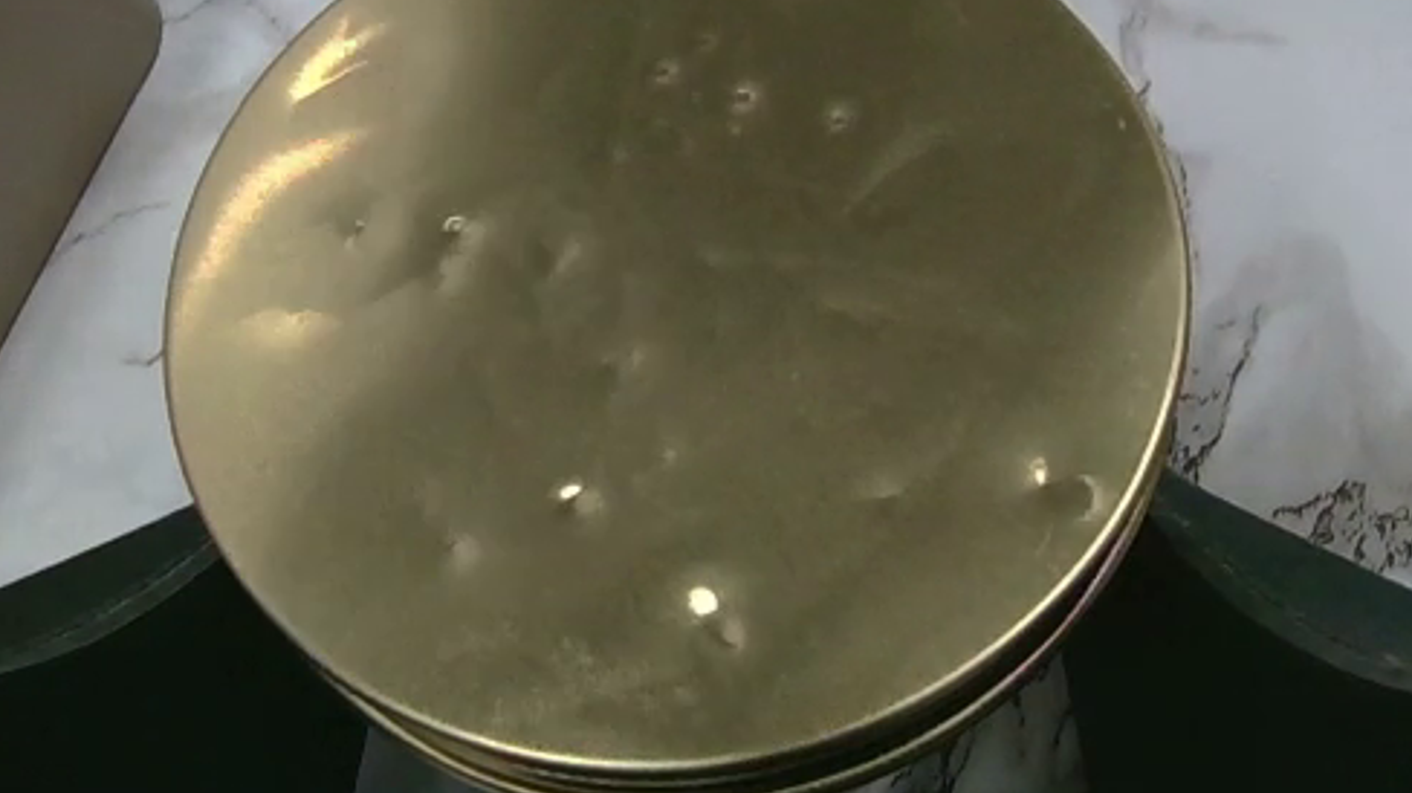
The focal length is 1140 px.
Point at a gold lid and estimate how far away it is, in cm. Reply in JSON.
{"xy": [678, 299], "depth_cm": 8.9}
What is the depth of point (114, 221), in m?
0.174
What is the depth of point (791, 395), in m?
0.085
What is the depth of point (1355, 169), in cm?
17.3
